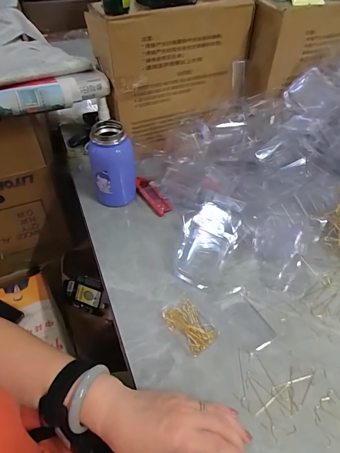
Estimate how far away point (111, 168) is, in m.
0.50
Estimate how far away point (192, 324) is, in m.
0.41
